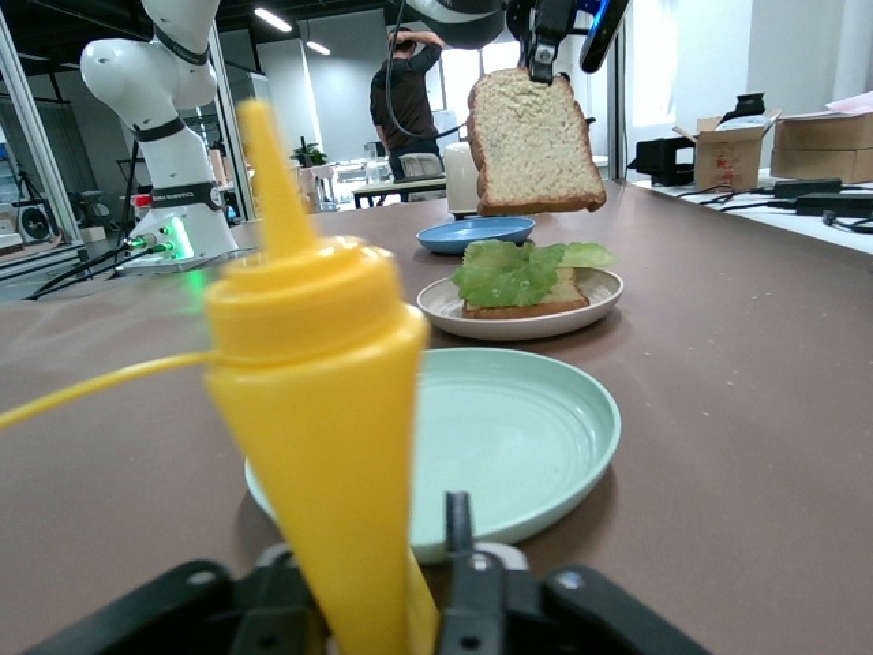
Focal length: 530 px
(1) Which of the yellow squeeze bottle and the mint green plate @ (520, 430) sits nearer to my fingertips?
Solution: the yellow squeeze bottle
